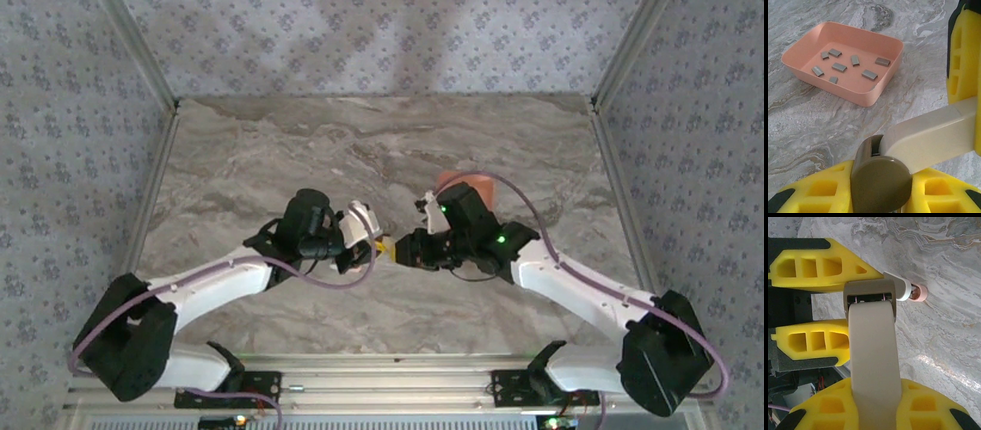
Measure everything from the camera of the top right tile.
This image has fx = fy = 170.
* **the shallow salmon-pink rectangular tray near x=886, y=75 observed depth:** 0.257 m
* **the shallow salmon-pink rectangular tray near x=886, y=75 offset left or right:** 0.010 m right
